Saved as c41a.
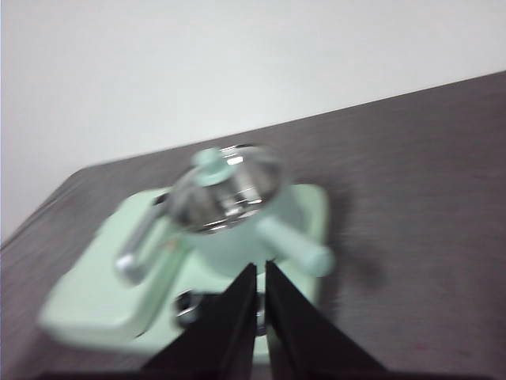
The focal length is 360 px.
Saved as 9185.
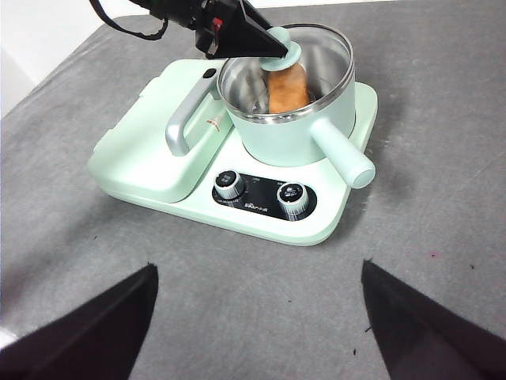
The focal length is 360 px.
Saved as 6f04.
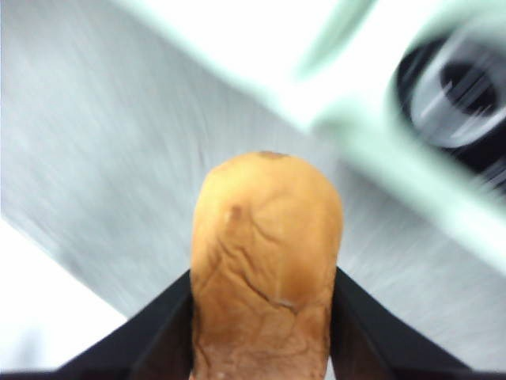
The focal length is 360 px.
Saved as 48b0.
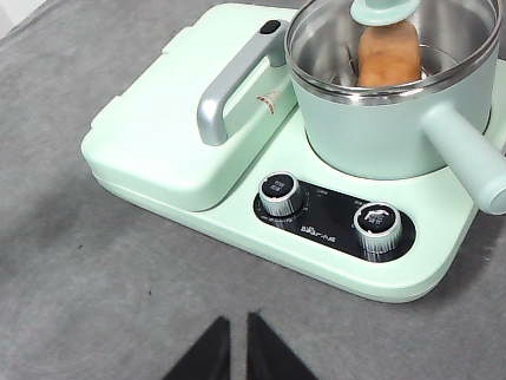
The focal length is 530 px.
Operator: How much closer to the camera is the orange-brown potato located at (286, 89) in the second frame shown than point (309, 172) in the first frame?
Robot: 22.4 cm.
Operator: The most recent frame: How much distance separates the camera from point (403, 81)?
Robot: Around 40.2 cm.
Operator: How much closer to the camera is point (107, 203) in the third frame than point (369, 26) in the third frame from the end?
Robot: 39.5 cm.
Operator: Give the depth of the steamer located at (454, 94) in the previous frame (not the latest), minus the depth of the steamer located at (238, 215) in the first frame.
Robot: -23.4 cm.
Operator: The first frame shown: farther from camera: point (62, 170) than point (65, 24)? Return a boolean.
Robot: True
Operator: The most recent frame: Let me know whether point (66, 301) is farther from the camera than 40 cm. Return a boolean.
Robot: True
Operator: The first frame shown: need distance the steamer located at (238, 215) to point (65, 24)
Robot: Around 71.4 cm.
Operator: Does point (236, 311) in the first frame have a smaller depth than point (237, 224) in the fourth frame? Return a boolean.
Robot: True
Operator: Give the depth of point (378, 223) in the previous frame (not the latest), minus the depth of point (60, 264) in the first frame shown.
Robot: -47.7 cm.
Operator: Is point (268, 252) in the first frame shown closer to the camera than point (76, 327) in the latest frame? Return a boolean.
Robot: True
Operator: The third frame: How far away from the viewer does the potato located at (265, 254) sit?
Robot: Around 9.1 cm.
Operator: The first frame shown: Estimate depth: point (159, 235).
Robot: Around 46.6 cm.
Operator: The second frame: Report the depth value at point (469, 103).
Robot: Around 49.2 cm.
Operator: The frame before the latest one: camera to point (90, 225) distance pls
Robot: Around 27.5 cm.
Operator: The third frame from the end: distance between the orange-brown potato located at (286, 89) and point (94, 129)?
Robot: Around 45.4 cm.
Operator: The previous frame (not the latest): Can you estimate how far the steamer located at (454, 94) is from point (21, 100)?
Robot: Around 28.8 cm.
